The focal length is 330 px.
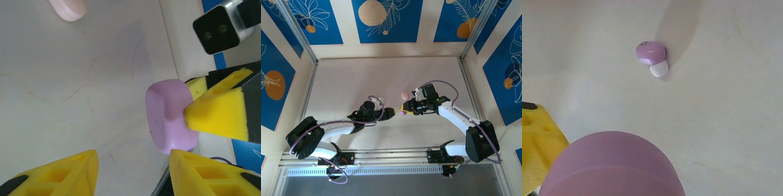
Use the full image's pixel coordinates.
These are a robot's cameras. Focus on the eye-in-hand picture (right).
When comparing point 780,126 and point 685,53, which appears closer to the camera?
point 780,126

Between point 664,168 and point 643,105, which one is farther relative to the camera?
point 643,105

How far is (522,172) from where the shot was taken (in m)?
0.171

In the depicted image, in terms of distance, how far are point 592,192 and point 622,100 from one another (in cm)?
19.4

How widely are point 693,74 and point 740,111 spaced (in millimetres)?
38

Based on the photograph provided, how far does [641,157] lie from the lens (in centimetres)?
7.9

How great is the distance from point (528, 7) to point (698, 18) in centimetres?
22.9

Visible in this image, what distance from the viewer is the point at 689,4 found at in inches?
8.13

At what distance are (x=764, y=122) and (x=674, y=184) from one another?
118 mm

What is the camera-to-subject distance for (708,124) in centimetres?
21.1

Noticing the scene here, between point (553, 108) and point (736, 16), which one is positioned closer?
point (736, 16)

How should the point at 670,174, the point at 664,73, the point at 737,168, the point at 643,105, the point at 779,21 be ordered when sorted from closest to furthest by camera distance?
the point at 670,174
the point at 779,21
the point at 737,168
the point at 664,73
the point at 643,105

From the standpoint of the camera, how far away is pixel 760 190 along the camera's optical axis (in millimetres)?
193

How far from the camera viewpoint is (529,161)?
0.165 metres

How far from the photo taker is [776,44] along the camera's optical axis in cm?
17.4

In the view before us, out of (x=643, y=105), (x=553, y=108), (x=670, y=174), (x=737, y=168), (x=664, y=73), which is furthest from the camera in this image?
(x=553, y=108)

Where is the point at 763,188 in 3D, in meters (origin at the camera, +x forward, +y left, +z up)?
(0.191, -0.062, -0.051)

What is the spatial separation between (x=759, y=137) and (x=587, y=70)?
16.4 cm

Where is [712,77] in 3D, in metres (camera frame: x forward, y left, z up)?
(0.204, -0.035, 0.012)

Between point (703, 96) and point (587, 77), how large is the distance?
0.416ft

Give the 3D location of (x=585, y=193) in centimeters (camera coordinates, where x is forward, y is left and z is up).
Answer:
(7.3, 1.5, -2.2)

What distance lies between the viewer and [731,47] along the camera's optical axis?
0.630ft

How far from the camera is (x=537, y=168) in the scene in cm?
16.5
